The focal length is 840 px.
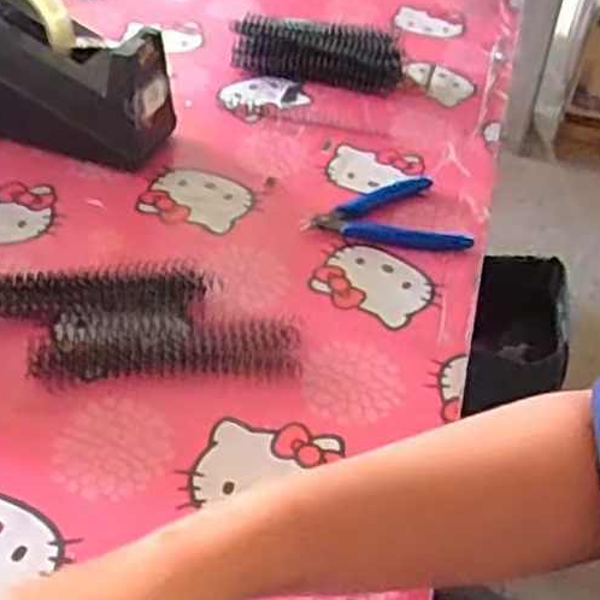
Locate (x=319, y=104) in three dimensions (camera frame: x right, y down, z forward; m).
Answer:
(0.018, -0.175, 0.752)

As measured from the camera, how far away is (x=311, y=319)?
1.772 feet

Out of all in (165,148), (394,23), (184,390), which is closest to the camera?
(184,390)

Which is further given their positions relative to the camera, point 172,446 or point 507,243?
point 507,243

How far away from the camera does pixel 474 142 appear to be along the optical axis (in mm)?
736

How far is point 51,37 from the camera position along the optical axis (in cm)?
63.1

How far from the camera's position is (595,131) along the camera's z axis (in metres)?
2.223

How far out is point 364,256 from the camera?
1.958 feet

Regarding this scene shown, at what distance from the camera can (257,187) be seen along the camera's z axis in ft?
2.137

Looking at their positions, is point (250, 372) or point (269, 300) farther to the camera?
point (269, 300)

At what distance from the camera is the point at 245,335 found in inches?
20.00

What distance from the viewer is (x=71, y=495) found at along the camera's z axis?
430 mm

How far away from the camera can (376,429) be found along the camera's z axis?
481 millimetres

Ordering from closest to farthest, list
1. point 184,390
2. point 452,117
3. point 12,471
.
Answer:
point 12,471 → point 184,390 → point 452,117

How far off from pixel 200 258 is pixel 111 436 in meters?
0.157

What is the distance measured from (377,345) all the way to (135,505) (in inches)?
7.27

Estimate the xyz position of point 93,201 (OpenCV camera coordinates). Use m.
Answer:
(-0.151, -0.072, 0.618)

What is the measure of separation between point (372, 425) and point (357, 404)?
1.7 cm

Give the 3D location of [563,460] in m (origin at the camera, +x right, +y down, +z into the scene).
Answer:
(0.119, 0.073, 0.374)

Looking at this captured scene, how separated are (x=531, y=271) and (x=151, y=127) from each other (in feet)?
3.088

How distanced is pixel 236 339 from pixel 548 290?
41.09 inches

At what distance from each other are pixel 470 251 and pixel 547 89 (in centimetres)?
208.9

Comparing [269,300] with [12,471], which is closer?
[12,471]
